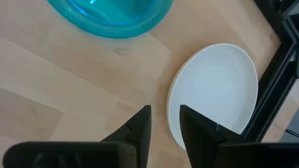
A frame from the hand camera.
Fingertips: closer than 10 centimeters to the white plate near (214,88)? Return JSON.
Answer: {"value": false}
